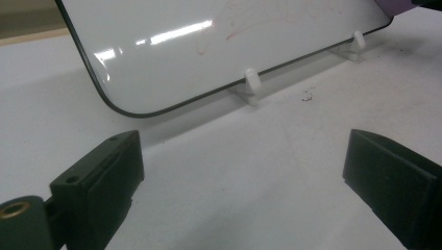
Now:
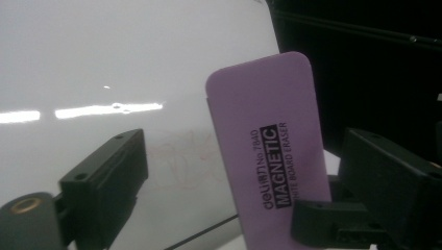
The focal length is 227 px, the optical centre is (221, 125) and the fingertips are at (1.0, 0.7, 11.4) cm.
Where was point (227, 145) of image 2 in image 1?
out of view
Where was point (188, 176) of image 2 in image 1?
[289, 12]
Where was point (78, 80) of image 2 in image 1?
out of view
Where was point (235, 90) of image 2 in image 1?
out of view
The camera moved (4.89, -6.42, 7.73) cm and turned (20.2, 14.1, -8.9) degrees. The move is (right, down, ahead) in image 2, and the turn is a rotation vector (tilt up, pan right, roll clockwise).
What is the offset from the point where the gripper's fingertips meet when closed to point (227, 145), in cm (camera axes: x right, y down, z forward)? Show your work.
Same point in image 1: out of view, so can't triangulate
Estimated depth ≈ 11.0 cm
Right of the camera = (x - centre x) * depth / focal length = (227 - 221) * 11.0 / 227 = 0.3 cm
Down from the camera = (y - centre y) * depth / focal length = (145 - 125) * 11.0 / 227 = 1.0 cm
Offset = (right, down, depth) - fingertips = (0.3, 1.0, 11.0) - (1.0, 0.7, 11.4) = (-0.7, 0.3, -0.4) cm
Would closing now pinch that exact spot? yes
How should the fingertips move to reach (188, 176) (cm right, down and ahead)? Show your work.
Same point in image 1: (289, 12)
Lens distortion: small
Without the rotation = (289, 12) rotated by (-20.2, -14.1, 8.9) degrees = (236, 109)
Disparity in y = 109 - 176 = -67 px
Pixels from centre = 109 - 125 = -16 px
Depth = (focal length * move down - pixels from centre * move ahead) / disparity = (227 * (-6.42) - (-16) * 7.73) / (-67) = (-1457.34 - (-123.68)) / (-67) = -1333.66 / (-67) = 19.9 cm
Right of the camera = (x - centre x) * depth / focal length = (188 - 221) * 19.9 / 227 = -2.9 cm
Down from the camera = (y - centre y) * depth / focal length = (176 - 125) * 19.9 / 227 = 4.5 cm
Offset = (right, down, depth) - fingertips = (-2.9, 4.5, 19.9) - (1.0, 0.7, 11.4) = (-3.9, 3.8, 8.5) cm
Would closing now pinch that exact spot? no
